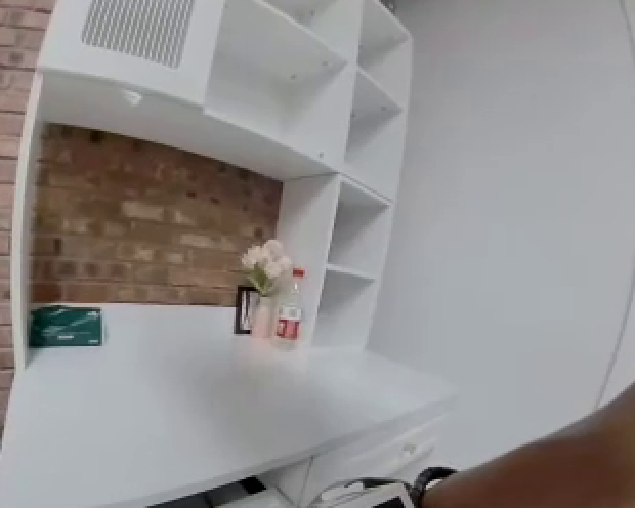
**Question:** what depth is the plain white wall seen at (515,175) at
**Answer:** 1.153 meters

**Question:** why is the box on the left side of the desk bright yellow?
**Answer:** it's not yellow, it's dark green

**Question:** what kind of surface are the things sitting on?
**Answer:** they're on a white desk with shelves above it.

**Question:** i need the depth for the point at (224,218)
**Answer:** 0.992 meters

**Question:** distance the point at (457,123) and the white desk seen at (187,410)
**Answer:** 1.472 meters

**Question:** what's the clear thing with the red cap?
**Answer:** a plastic bottle

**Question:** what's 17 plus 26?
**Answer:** it's 43

